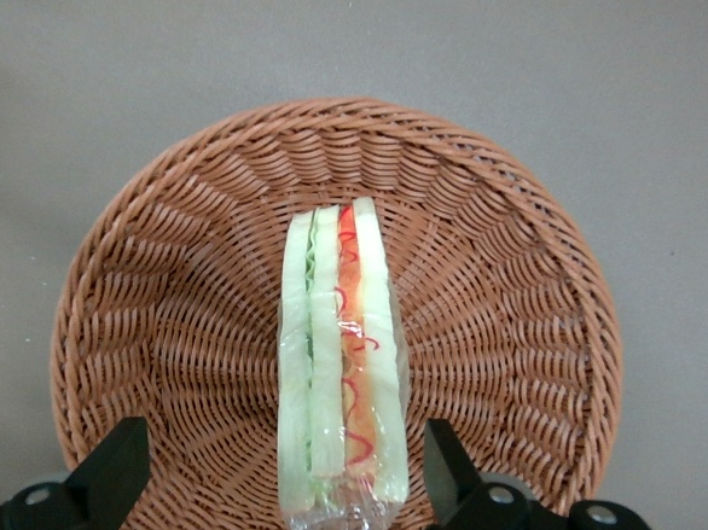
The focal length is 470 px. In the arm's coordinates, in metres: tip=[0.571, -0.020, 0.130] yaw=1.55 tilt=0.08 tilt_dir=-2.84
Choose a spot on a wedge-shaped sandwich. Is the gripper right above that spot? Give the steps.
Wedge-shaped sandwich: at (340, 378)
Spot straight below the gripper: (292, 414)
Offset right in the image: about 0.018 m
Offset up in the image: about 0.012 m
Image right, in the arm's axes = (cos(yaw), sin(yaw)) = (cos(1.55), sin(1.55)) = (0.021, 1.000)
Image up, in the arm's axes = (-sin(yaw), cos(yaw)) = (-1.000, 0.021)
Move = offset right * image right + offset up * image up = 0.018 * (0.021, 1.000) + 0.012 * (-1.000, 0.021) = (-0.012, 0.018) m
Goal = tip + move = (0.571, -0.020) + (-0.012, 0.018) = (0.559, -0.002) m
Distance to move = sqrt((-0.012)^2 + 0.018^2) = 0.022 m
Lined up (within 0.02 m)? 0.022 >= 0.02, so no
